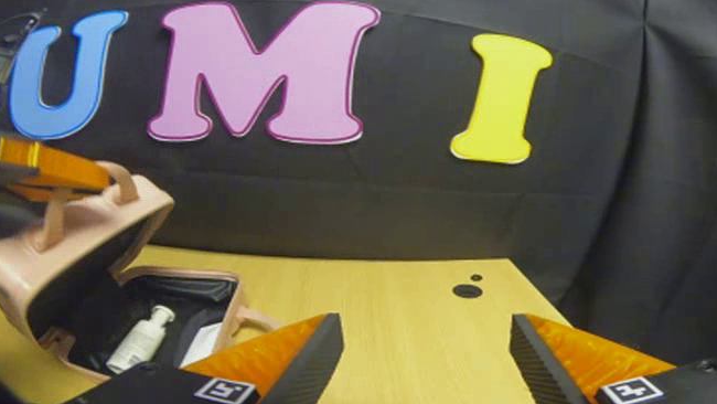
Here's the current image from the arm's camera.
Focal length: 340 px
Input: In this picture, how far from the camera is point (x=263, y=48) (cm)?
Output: Close to 46.0 cm.
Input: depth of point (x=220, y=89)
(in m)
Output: 0.486 m, roughly.
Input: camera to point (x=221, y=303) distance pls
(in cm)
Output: Roughly 45.4 cm from the viewpoint.
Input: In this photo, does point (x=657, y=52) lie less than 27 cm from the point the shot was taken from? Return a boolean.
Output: False
